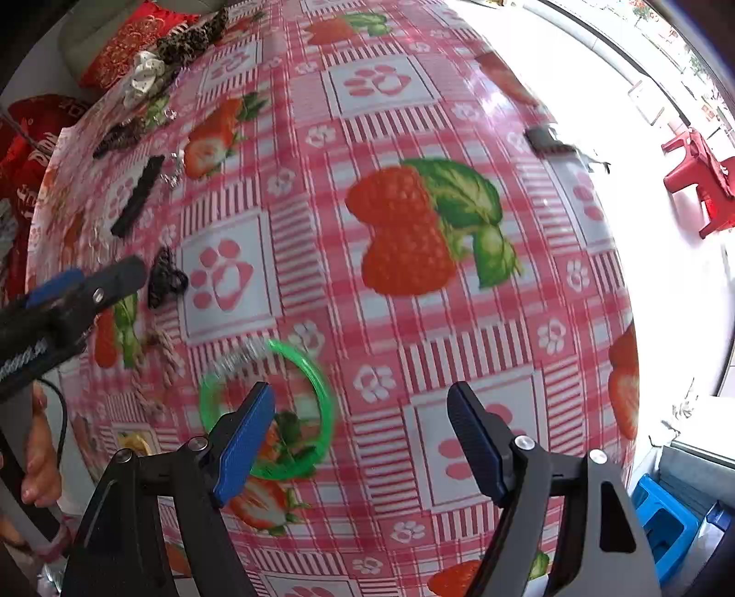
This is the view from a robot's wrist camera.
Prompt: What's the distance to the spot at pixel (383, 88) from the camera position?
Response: 153 millimeters

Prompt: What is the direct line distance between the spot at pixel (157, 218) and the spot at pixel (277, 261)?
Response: 123 millimeters

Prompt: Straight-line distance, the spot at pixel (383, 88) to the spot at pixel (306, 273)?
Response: 145 millimeters

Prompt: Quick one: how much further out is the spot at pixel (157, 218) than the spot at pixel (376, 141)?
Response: 22 millimeters

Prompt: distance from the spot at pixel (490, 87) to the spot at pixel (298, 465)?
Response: 281 millimeters

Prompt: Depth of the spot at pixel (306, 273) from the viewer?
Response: 146 millimeters

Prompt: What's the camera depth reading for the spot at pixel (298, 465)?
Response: 129 millimeters

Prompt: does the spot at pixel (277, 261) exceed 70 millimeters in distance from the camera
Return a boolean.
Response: True

